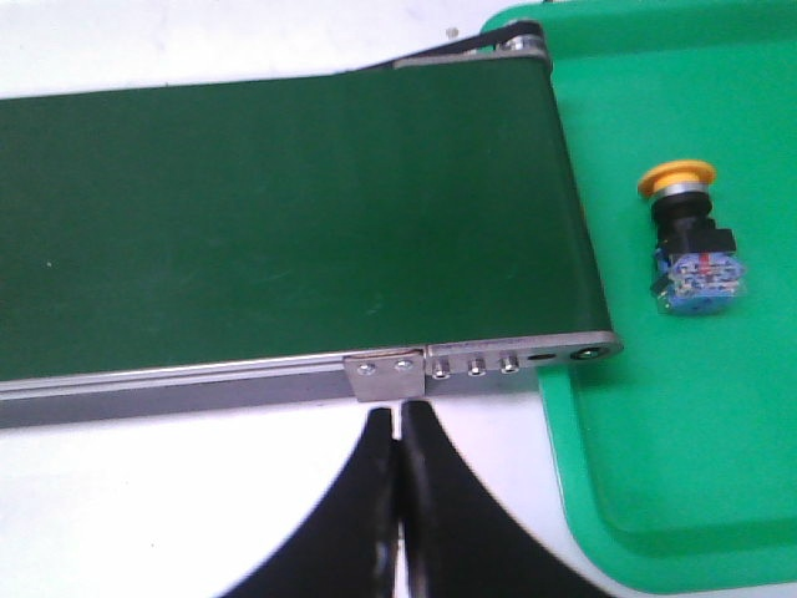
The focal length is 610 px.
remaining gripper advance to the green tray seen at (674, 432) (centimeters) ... 16
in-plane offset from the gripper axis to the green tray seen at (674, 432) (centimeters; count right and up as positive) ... [+13, -10]
